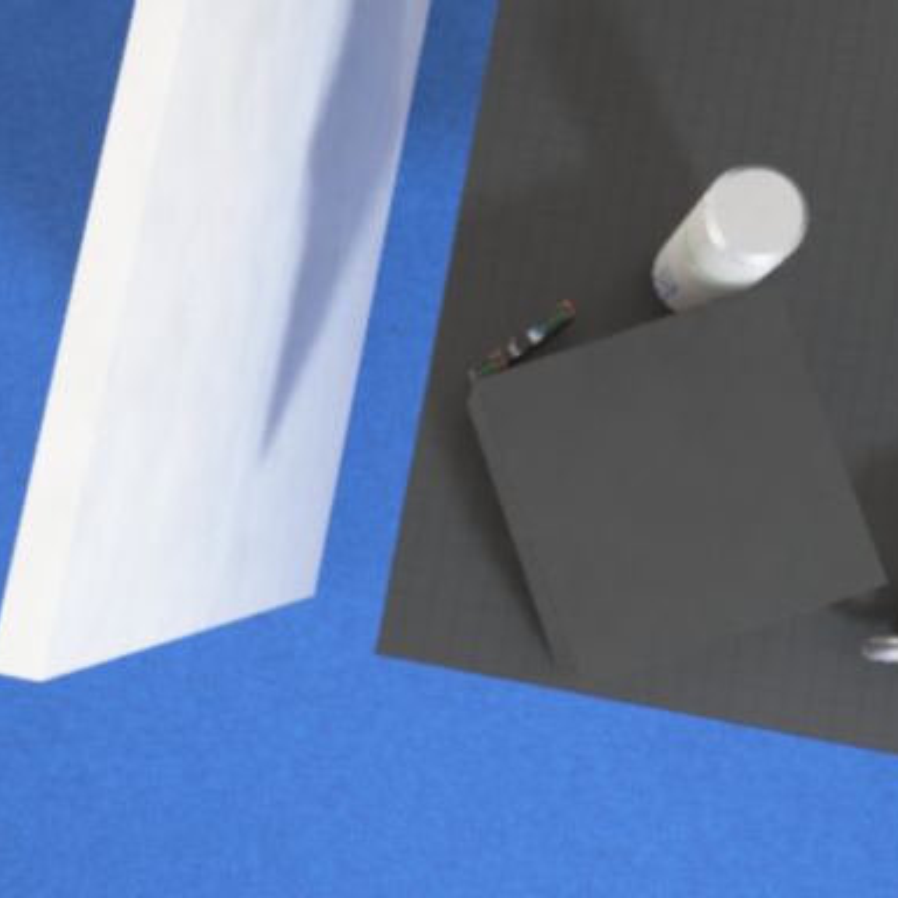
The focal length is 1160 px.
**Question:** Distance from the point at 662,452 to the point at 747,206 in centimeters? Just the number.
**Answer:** 13.3

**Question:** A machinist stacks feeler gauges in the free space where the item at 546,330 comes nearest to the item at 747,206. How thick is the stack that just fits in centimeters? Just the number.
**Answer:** 5.7

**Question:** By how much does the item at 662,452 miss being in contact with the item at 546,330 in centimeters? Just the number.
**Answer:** 0.5

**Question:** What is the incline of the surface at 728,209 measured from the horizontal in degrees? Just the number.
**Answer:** 0

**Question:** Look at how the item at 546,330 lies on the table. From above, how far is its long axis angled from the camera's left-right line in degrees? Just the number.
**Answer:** 36

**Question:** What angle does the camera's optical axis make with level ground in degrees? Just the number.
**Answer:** 84

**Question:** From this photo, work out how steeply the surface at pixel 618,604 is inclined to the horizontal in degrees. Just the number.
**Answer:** 0

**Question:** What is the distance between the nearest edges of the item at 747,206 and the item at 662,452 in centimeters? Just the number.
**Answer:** 0.4

